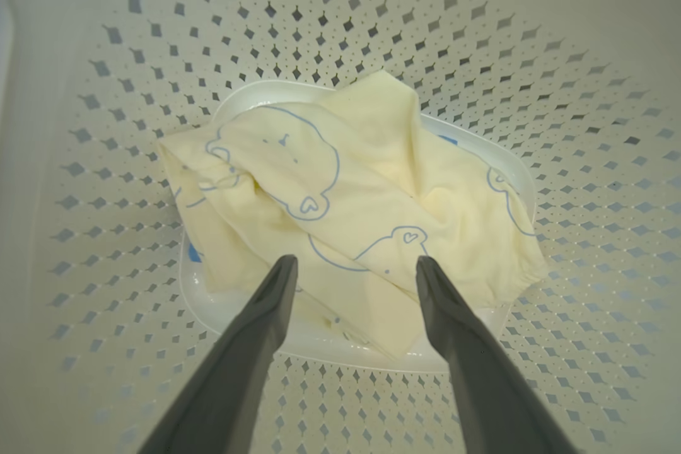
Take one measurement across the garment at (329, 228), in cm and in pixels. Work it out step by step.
Actual size ~ 20.2 cm
Edges: (206, 274), (492, 169)
Size in the image = sqrt((492 - 206)**2 + (274 - 169)**2) = 305 px
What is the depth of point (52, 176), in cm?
10.5
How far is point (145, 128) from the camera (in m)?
0.143
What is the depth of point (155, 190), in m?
0.166
